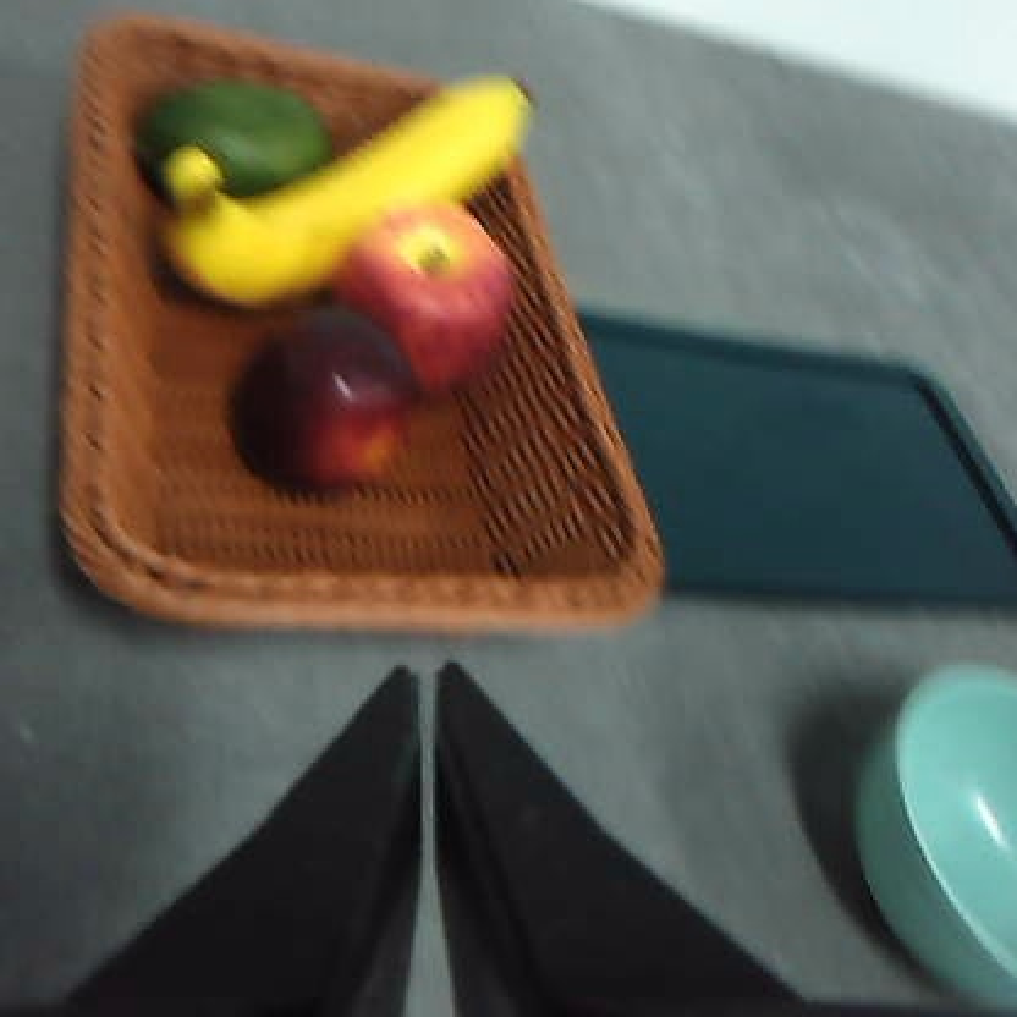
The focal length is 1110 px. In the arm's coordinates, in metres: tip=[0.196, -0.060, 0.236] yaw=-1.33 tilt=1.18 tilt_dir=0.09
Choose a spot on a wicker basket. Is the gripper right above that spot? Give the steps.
Wicker basket: pixel (118, 565)
Going straight down, the gripper lands: below the image
Offset right in the image ≈ -0.037 m
Offset up in the image ≈ 0.121 m
Image right, in the arm's axes = (cos(yaw), sin(yaw)) = (cos(-1.33), sin(-1.33)) = (0.238, -0.971)
Image up, in the arm's axes = (-sin(yaw), cos(yaw)) = (0.971, 0.238)
Move = offset right × image right + offset up × image up = -0.037 × (0.238, -0.971) + 0.121 × (0.971, 0.238) = (0.109, 0.065) m
Target = tip + move = (0.196, -0.060) + (0.109, 0.065) = (0.305, 0.005) m
Distance to move = √(0.109² + 0.065²) = 0.127 m
Lined up (within 0.02 m)? 0.127 ≥ 0.02, so no
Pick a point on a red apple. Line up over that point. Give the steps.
Red apple: pixel (431, 294)
Going straight down, the gripper lands: below the image
Offset right in the image ≈ 0.046 m
Offset up in the image ≈ 0.256 m
Image right, in the arm's axes = (cos(yaw), sin(yaw)) = (cos(-1.33), sin(-1.33)) = (0.238, -0.971)
Image up, in the arm's axes = (-sin(yaw), cos(yaw)) = (0.971, 0.238)
Move = offset right × image right + offset up × image up = 0.046 × (0.238, -0.971) + 0.256 × (0.971, 0.238) = (0.260, 0.016) m
Target = tip + move = (0.196, -0.060) + (0.260, 0.016) = (0.456, -0.044) m
Distance to move = √(0.260² + 0.016²) = 0.260 m
Lined up before the move (within 0.02 m)? 0.260 ≥ 0.02, so no
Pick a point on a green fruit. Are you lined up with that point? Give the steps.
Green fruit: pixel (238, 133)
Going straight down, the gripper lands: below the image
Offset right in the image ≈ -0.033 m
Offset up in the image ≈ 0.336 m
Image right, in the arm's axes = (cos(yaw), sin(yaw)) = (cos(-1.33), sin(-1.33)) = (0.238, -0.971)
Image up, in the arm's axes = (-sin(yaw), cos(yaw)) = (0.971, 0.238)
Move = offset right × image right + offset up × image up = -0.033 × (0.238, -0.971) + 0.336 × (0.971, 0.238) = (0.318, 0.112) m
Target = tip + move = (0.196, -0.060) + (0.318, 0.112) = (0.514, 0.052) m
Distance to move = √(0.318² + 0.112²) = 0.337 m
Lined up (within 0.02 m)? 0.337 ≥ 0.02, so no
